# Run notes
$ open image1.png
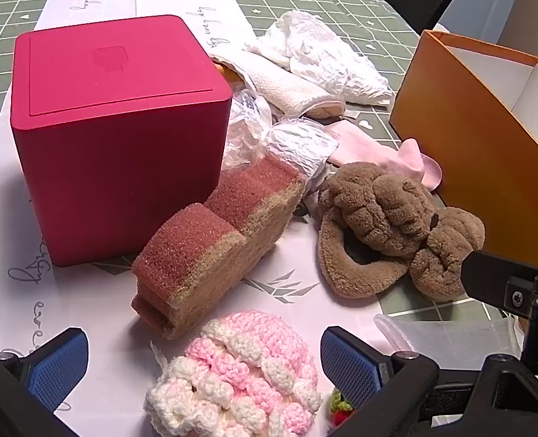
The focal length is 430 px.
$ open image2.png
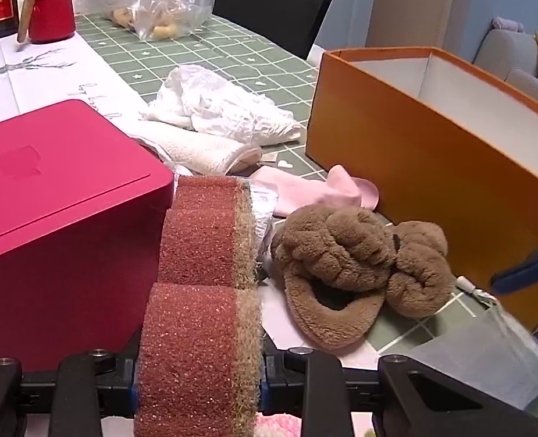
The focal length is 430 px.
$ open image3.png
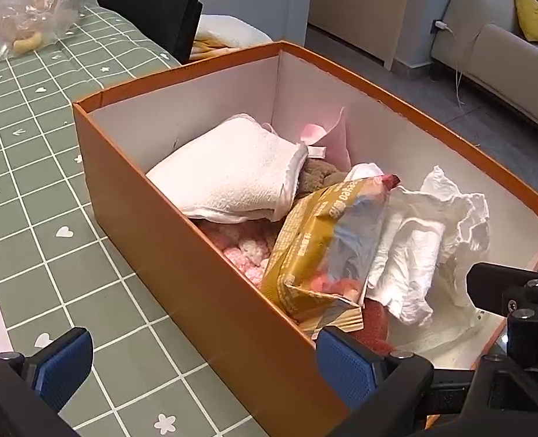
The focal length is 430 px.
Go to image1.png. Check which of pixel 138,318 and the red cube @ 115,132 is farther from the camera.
pixel 138,318
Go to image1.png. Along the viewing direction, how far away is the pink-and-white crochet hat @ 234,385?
0.209 meters
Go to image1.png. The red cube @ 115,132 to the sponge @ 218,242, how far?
0.077 meters
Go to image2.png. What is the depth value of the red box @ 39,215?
0.163 meters
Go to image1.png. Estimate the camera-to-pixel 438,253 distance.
0.291 meters
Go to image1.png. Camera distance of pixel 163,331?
0.233 meters
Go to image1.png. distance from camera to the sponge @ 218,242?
0.212 meters
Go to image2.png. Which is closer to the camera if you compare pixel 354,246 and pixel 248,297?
pixel 248,297
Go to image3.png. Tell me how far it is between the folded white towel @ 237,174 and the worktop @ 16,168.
0.260 meters
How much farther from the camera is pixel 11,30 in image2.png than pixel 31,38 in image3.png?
0.130 meters
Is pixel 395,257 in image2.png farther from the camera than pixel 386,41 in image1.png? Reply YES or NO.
NO
